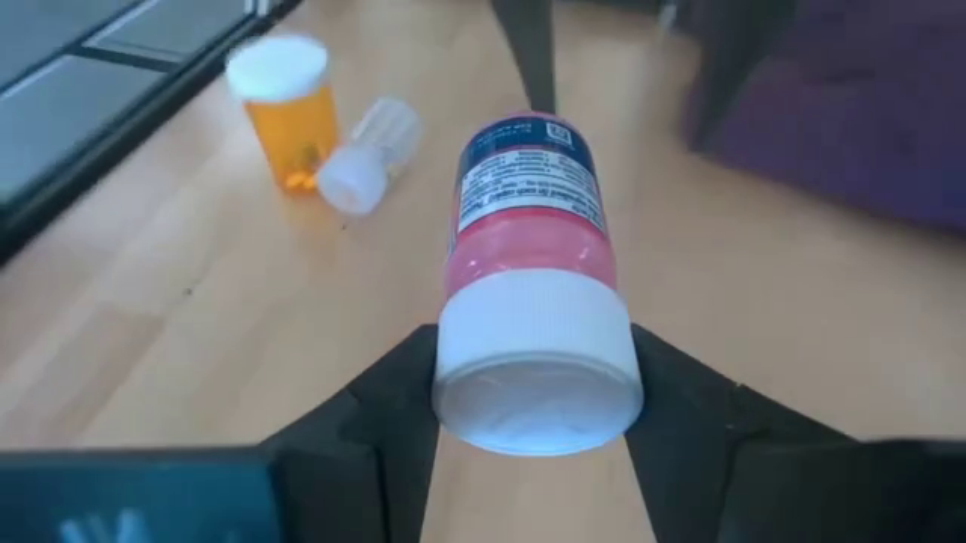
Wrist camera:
After turning the image a quarter turn clockwise, would the orange vial at (284, 110) sit above or below the pink bottle at (527, 227)?
1: above 2: below
=> 1
If this photo were rotated 90 degrees counterclockwise, would the orange vial at (284, 110) end up nearer the bottom or top?
1: top 2: bottom
=> 2
